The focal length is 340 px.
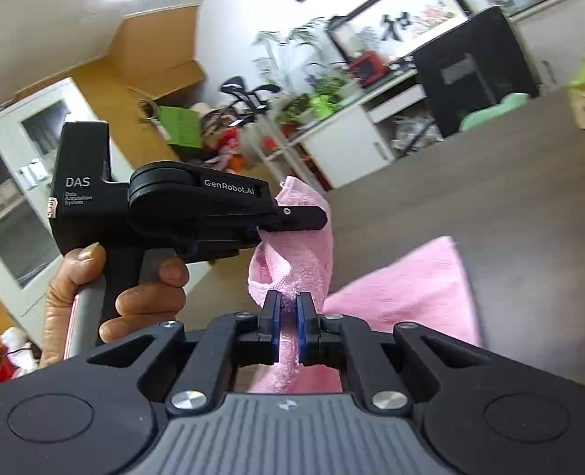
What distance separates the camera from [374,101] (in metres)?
1.468

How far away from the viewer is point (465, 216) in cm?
29.6

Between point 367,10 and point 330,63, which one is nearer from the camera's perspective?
point 367,10

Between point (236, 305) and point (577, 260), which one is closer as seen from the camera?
point (577, 260)

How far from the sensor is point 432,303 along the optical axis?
228 millimetres

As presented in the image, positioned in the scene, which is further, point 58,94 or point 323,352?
point 58,94

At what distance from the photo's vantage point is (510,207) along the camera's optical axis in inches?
10.11

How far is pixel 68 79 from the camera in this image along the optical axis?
1.194 metres

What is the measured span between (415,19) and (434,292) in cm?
183.3

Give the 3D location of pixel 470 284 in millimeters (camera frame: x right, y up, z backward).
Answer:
(131, -35, -225)

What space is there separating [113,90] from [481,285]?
218.6 centimetres

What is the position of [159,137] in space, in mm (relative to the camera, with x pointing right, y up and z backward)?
(-834, 621, -1941)

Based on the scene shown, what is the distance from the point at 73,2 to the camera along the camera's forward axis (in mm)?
1099

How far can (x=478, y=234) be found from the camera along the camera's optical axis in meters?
0.261

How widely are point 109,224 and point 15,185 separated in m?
1.323

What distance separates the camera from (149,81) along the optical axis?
6.465ft

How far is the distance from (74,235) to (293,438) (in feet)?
0.540
